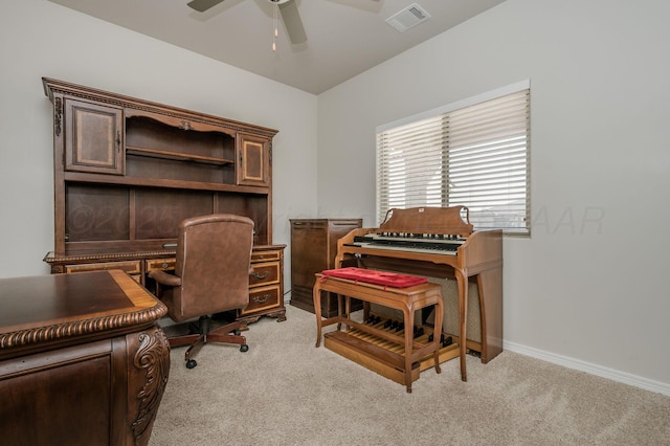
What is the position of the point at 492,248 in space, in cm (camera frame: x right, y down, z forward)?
(122, 20, 240)

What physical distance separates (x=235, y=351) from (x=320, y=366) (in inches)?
30.1

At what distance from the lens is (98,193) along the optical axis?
9.35 ft

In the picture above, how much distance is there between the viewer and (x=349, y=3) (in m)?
2.59

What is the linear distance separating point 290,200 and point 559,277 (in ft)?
10.2

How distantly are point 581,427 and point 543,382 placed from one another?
455mm

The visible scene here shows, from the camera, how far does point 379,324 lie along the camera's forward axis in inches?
114

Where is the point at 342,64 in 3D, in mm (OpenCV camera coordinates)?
(92, -1857, 3631)

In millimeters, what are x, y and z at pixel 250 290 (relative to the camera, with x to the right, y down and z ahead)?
(-848, 679, 3119)

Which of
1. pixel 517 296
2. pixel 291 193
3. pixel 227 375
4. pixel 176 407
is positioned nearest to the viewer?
pixel 176 407

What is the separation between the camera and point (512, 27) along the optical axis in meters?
2.52

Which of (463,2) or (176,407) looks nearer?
(176,407)

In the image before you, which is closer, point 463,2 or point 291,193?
point 463,2

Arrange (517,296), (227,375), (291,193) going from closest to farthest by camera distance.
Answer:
(227,375) → (517,296) → (291,193)

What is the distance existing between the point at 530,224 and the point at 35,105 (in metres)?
4.13

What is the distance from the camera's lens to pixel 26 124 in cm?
253

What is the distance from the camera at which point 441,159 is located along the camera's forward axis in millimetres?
3066

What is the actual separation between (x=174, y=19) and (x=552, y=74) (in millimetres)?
3218

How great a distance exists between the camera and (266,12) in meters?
2.72

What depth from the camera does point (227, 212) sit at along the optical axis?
364cm

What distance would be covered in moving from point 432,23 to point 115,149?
3.02 metres

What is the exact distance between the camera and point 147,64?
3102mm

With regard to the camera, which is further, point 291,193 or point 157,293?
point 291,193
